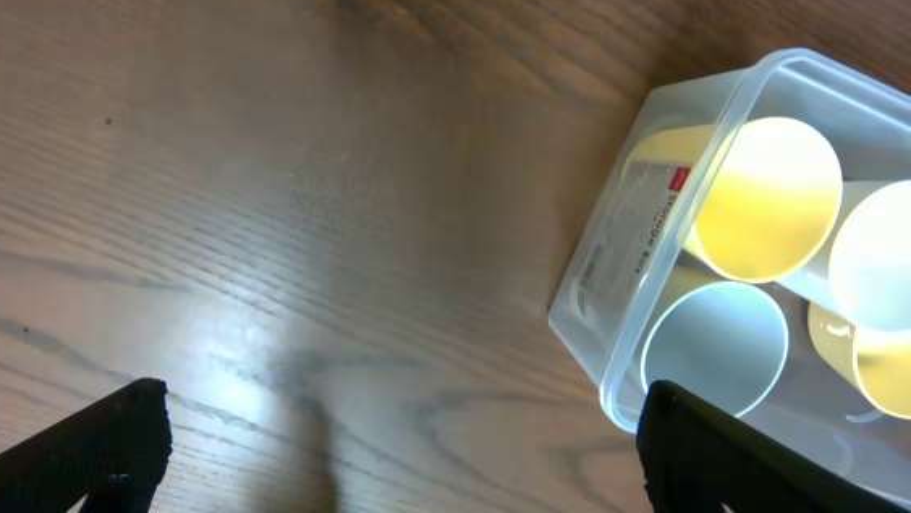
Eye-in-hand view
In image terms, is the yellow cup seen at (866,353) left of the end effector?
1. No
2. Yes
1.

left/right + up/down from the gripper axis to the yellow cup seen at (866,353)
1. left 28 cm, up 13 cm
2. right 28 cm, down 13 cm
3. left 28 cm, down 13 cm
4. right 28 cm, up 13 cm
2.

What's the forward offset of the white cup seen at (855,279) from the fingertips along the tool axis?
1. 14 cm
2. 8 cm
1.

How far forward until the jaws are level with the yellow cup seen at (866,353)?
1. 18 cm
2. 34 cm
1.

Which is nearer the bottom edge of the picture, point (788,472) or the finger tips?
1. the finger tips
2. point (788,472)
2.

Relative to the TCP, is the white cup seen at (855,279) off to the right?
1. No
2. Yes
2.

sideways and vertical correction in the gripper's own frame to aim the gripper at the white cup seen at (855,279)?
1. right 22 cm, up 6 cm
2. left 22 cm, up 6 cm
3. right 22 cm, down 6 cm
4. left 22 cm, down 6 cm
3.

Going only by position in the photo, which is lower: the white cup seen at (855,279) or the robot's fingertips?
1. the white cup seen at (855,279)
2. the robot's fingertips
2.

